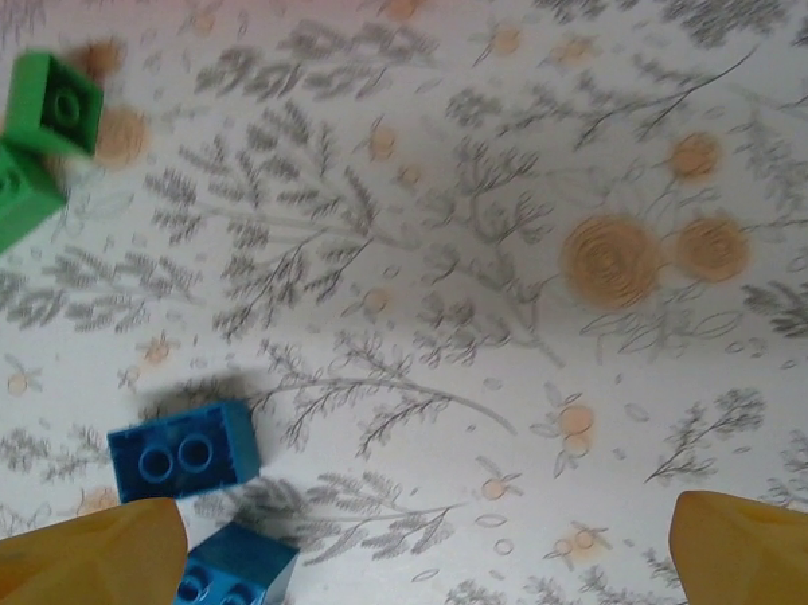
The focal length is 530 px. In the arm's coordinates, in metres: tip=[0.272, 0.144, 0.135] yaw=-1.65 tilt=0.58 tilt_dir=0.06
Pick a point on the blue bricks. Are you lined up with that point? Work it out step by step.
Blue bricks: pixel (184, 456)
Spot straight below the gripper: (452, 449)
Gap right in the picture ~ -0.100 m
Gap up in the picture ~ 0.000 m
Picture right, in the arm's axes = (cos(yaw), sin(yaw)) = (cos(-1.65), sin(-1.65)) = (-0.079, -0.997)
Picture up, in the arm's axes = (-sin(yaw), cos(yaw)) = (0.997, -0.079)
Move = gap right * picture right + gap up * picture up = -0.100 * (-0.079, -0.997) + 0.000 * (0.997, -0.079) = (0.008, 0.100) m
New position = tip + move = (0.272, 0.144) + (0.008, 0.100) = (0.280, 0.244) m
Distance to move = sqrt(0.008**2 + 0.100**2) = 0.100 m
Lined up (within 0.02 m)? 0.100 >= 0.02, so no
